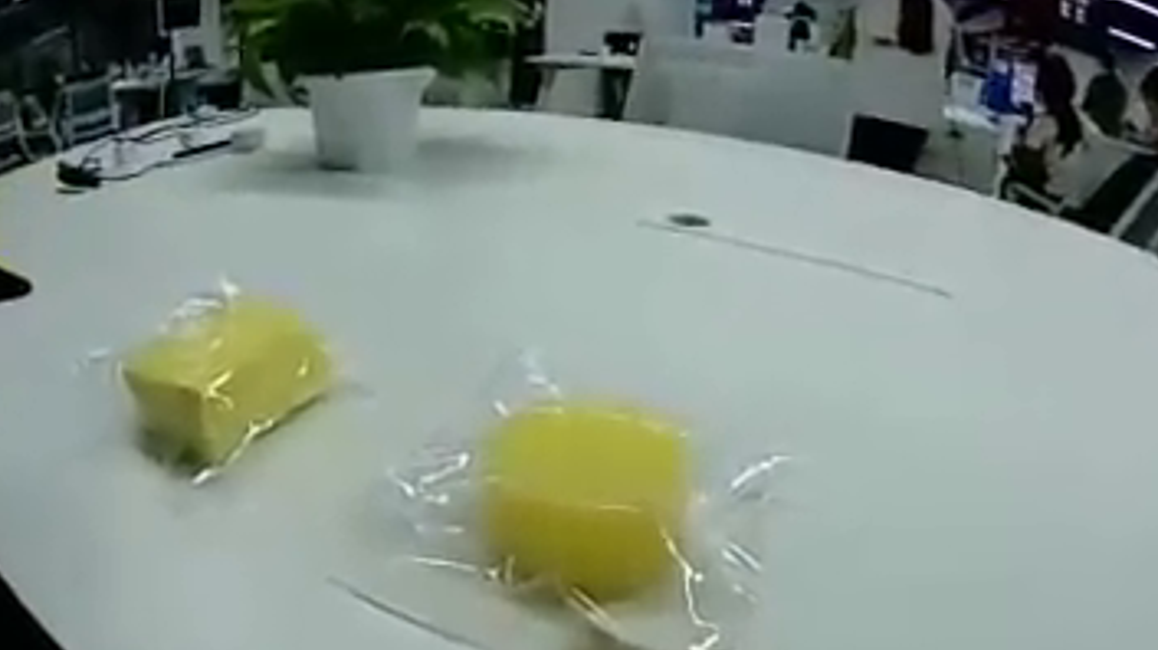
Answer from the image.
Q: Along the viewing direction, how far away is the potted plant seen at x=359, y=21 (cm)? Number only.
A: 67.7
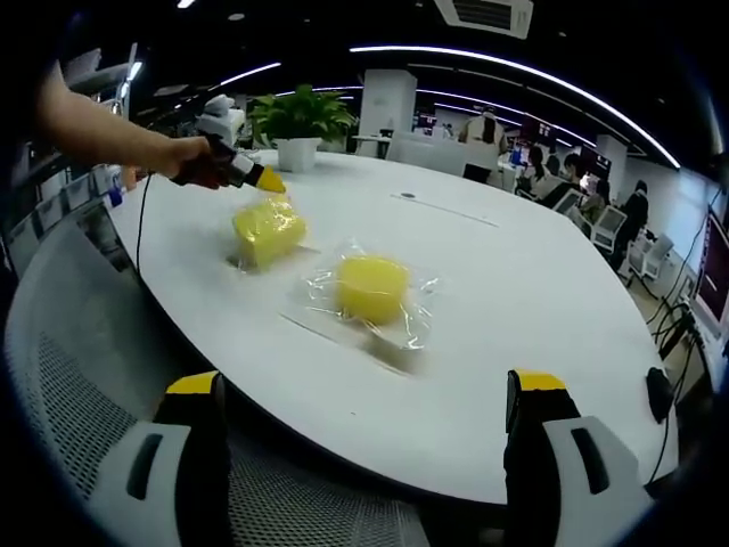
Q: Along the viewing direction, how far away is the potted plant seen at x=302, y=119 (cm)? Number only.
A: 65.8
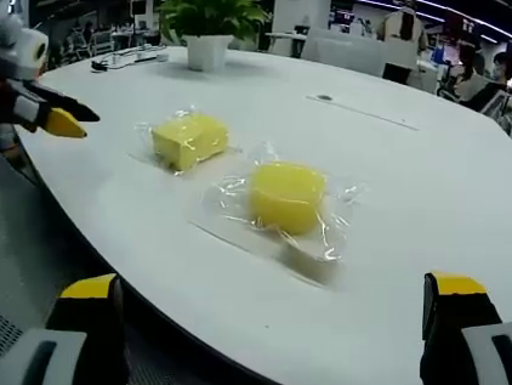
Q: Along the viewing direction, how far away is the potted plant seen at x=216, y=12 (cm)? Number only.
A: 68.7
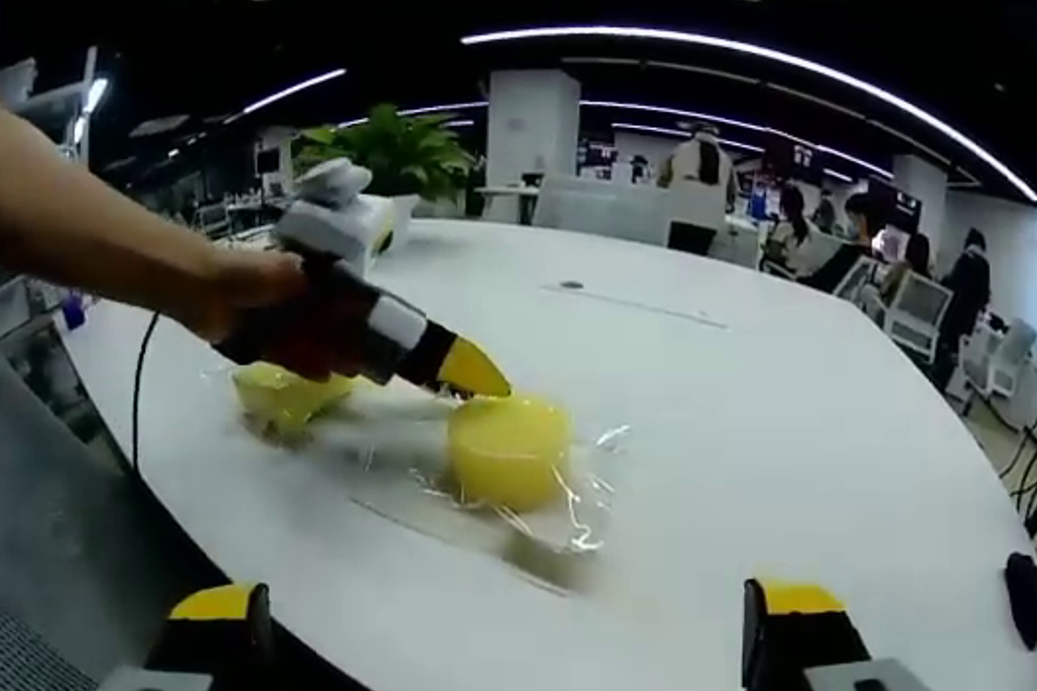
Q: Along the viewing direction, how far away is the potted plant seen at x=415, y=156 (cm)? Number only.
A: 69.8
